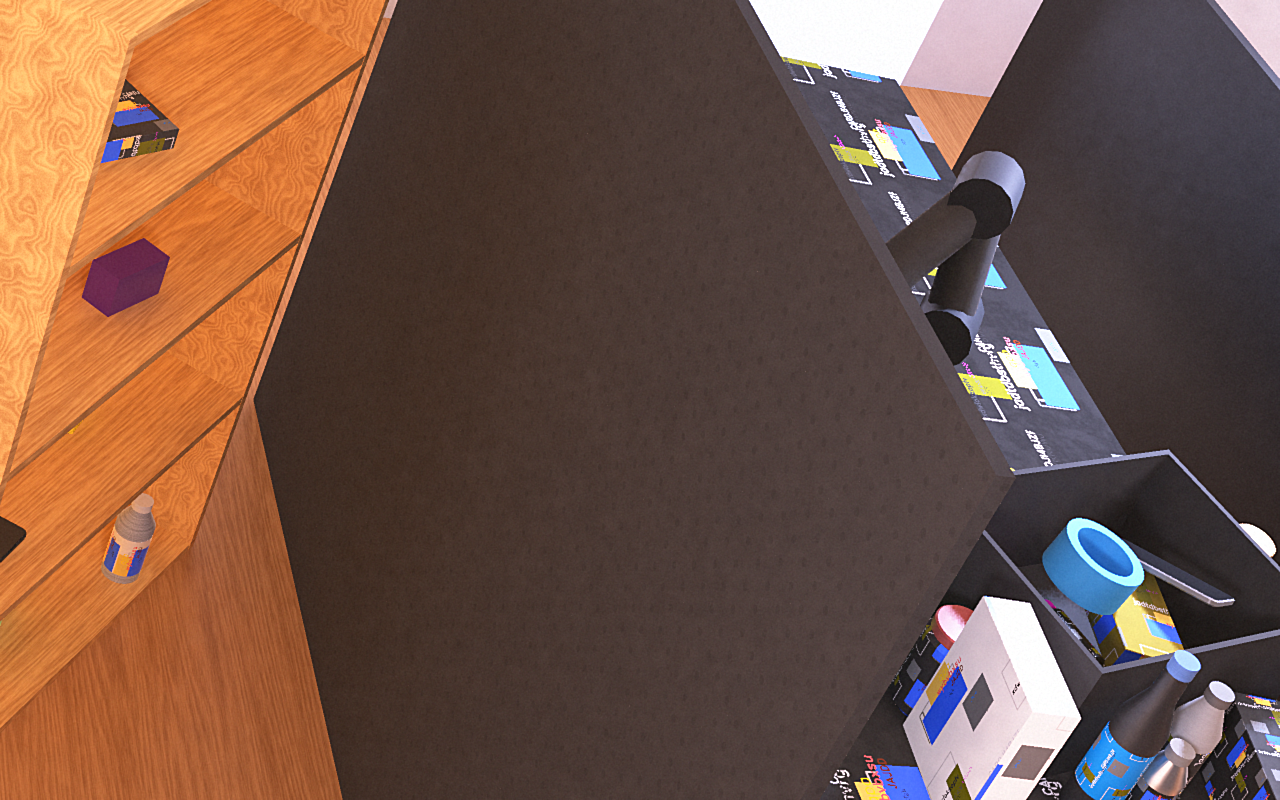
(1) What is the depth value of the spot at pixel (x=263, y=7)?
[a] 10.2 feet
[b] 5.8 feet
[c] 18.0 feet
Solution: [a] 10.2 feet
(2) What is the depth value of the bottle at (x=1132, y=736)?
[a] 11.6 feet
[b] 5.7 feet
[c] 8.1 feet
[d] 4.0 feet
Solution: [c] 8.1 feet
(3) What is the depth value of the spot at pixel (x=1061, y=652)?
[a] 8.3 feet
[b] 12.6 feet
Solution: [a] 8.3 feet
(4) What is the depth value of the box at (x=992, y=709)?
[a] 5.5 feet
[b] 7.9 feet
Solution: [b] 7.9 feet
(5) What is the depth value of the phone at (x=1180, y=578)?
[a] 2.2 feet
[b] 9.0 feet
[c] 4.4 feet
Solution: [b] 9.0 feet
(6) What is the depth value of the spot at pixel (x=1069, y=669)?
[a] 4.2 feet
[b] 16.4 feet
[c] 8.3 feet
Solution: [c] 8.3 feet
